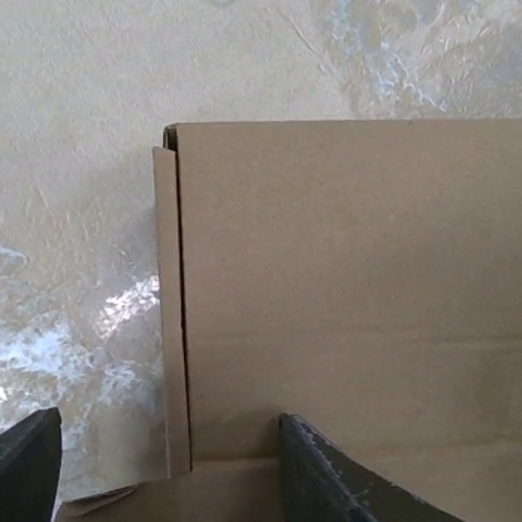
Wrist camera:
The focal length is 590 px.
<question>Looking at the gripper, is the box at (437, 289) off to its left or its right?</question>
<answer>right</answer>
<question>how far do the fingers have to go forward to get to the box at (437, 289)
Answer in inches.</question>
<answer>1.2</answer>
